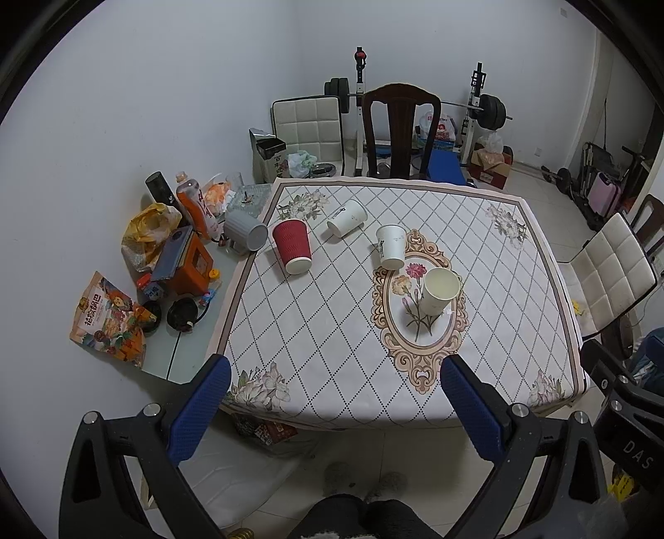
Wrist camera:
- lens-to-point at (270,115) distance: 48.6 inches
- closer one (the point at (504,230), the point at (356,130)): the point at (504,230)
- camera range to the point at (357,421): 15.9 inches
